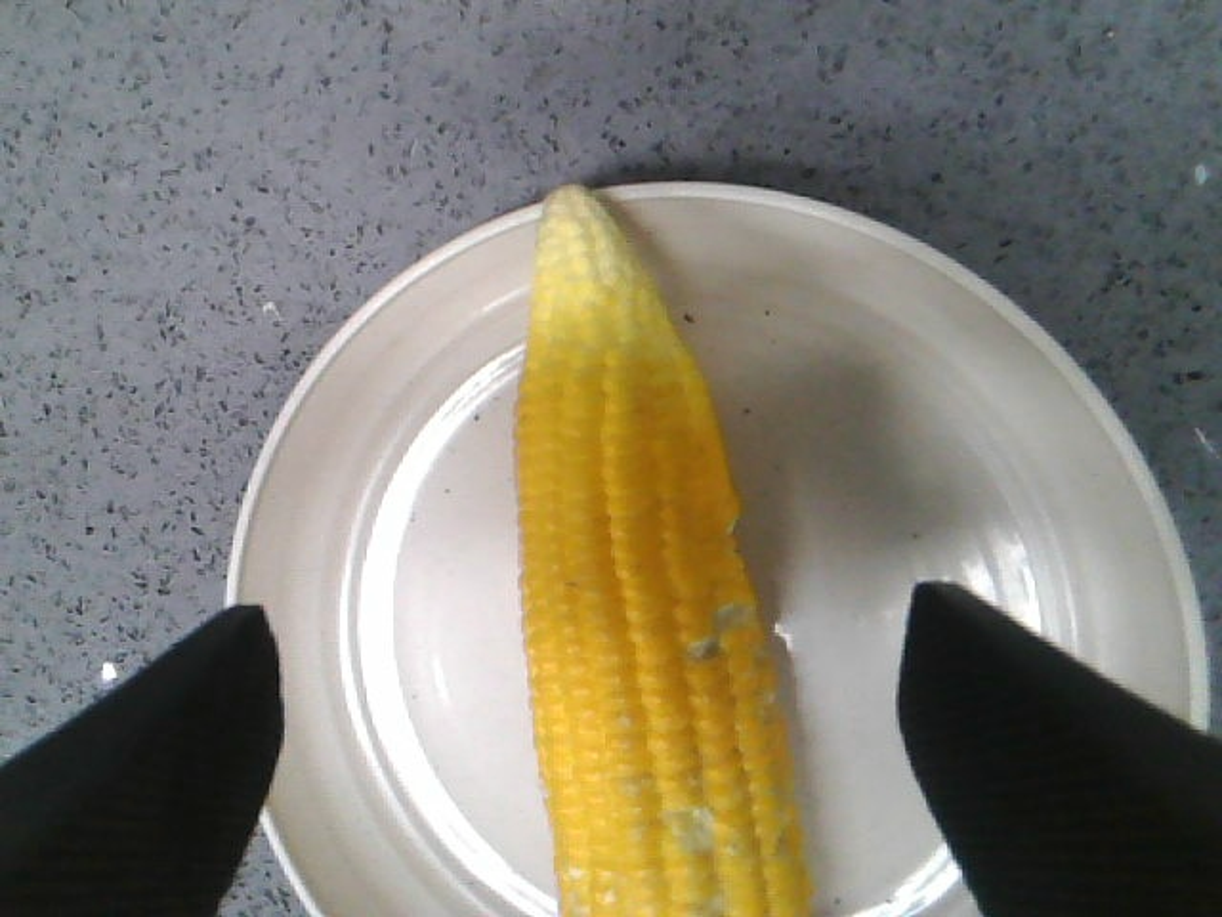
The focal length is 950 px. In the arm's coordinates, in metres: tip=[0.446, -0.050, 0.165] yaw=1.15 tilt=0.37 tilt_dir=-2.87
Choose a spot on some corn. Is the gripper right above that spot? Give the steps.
Corn: pixel (659, 725)
Spot straight below the gripper: (651, 564)
Error right in the picture: about 0.002 m
Error up in the picture: about -0.029 m
Picture right, in the arm's axes = (cos(yaw), sin(yaw)) = (cos(1.15), sin(1.15)) = (0.408, 0.913)
Picture up, in the arm's axes = (-sin(yaw), cos(yaw)) = (-0.913, 0.408)
Move = error right * picture right + error up * picture up = 0.002 * (0.408, 0.913) + (-0.029) * (-0.913, 0.408) = (0.027, -0.010) m
Target = tip + move = (0.446, -0.050) + (0.027, -0.010) = (0.473, -0.060) m
Distance to move = sqrt(0.027^2 + (-0.010)^2) = 0.029 m
Lined up (within 0.02 m)? 0.029 >= 0.02, so no
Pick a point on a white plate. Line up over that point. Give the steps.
White plate: pixel (913, 434)
Spot straight below the gripper: (651, 564)
Error right in the picture: about 0.047 m
Error up in the picture: about 0.021 m
Picture right, in the arm's axes = (cos(yaw), sin(yaw)) = (cos(1.15), sin(1.15)) = (0.408, 0.913)
Picture up, in the arm's axes = (-sin(yaw), cos(yaw)) = (-0.913, 0.408)
Move = error right * picture right + error up * picture up = 0.047 * (0.408, 0.913) + 0.021 * (-0.913, 0.408) = (0.000, 0.051) m
Target = tip + move = (0.446, -0.050) + (0.000, 0.051) = (0.446, 0.001) m
Distance to move = sqrt(0.000^2 + 0.051^2) = 0.051 m
Lined up already (within 0.02 m)? 0.051 >= 0.02, so no
